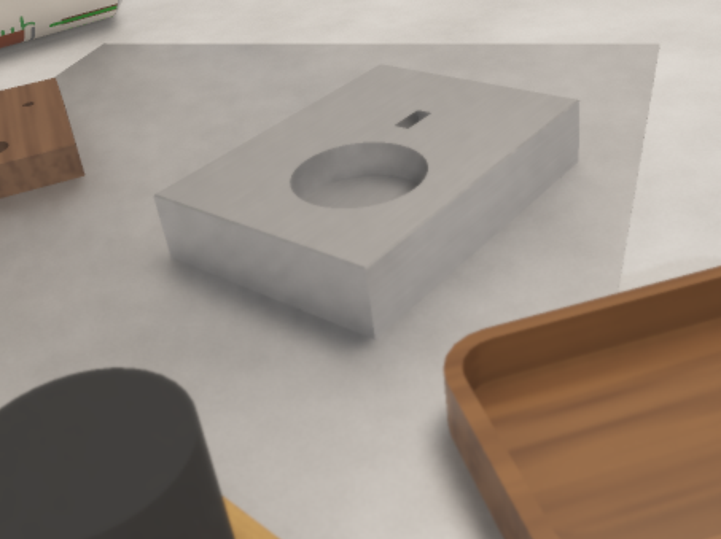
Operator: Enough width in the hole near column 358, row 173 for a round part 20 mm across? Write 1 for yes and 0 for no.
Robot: 1
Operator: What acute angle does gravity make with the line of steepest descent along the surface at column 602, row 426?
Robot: 90°
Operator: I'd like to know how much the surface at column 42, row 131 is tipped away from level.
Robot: 0°
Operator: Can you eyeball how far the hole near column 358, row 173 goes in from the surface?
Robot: 11 mm
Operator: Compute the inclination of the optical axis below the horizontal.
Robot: 33°
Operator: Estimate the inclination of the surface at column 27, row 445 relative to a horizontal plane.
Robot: 0°
